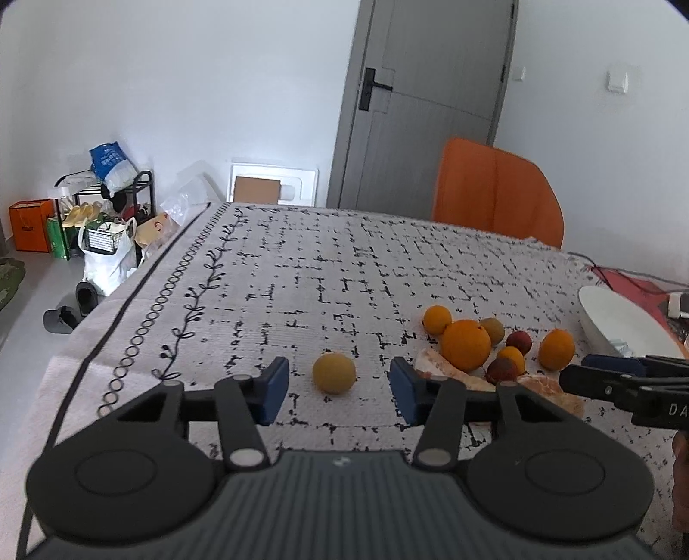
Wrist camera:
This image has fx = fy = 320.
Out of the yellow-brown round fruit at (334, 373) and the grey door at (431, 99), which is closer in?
The yellow-brown round fruit.

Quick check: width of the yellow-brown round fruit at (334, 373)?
Looks like 28 millimeters.

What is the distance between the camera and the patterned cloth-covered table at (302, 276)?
I'd say 315 millimeters.

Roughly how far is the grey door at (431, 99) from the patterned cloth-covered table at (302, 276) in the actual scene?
Looks like 1592 millimeters.

